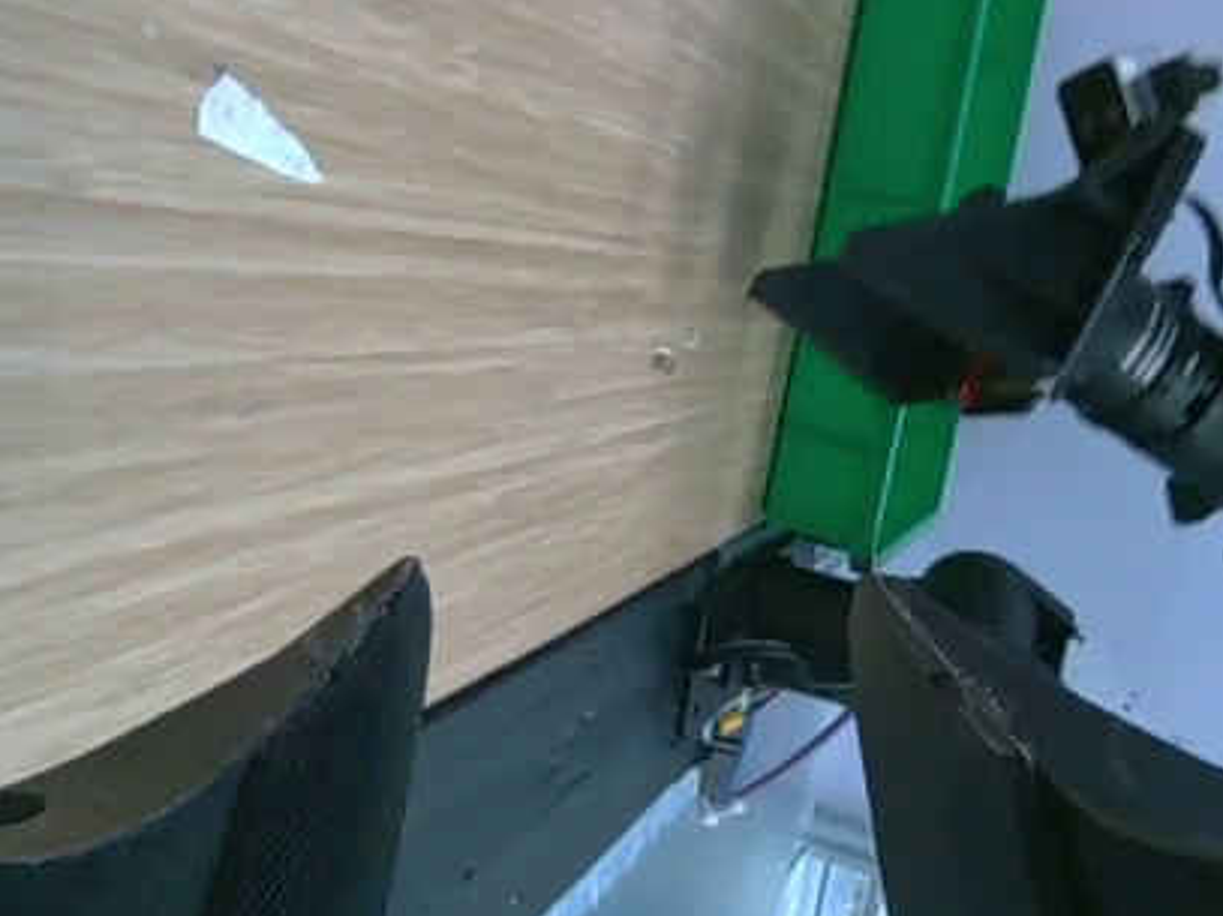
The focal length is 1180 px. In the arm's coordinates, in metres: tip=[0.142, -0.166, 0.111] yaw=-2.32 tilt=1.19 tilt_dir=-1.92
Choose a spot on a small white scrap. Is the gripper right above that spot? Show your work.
Small white scrap: pixel (232, 121)
Spot straight below the gripper: (35, 417)
Error right in the image ≈ 0.053 m
Error up in the image ≈ 0.034 m
Image right, in the arm's axes = (cos(yaw), sin(yaw)) = (cos(-2.32), sin(-2.32)) = (-0.681, -0.732)
Image up, in the arm's axes = (-sin(yaw), cos(yaw)) = (0.732, -0.681)
Move = error right × image right + error up × image up = 0.053 × (-0.681, -0.732) + 0.034 × (0.732, -0.681) = (-0.011, -0.062) m
New position = tip + move = (0.142, -0.166) + (-0.011, -0.062) = (0.131, -0.228) m
Distance to move = √((-0.011)² + (-0.062)²) = 0.063 m
Lined up (within 0.02 m)? 0.063 ≥ 0.02, so no
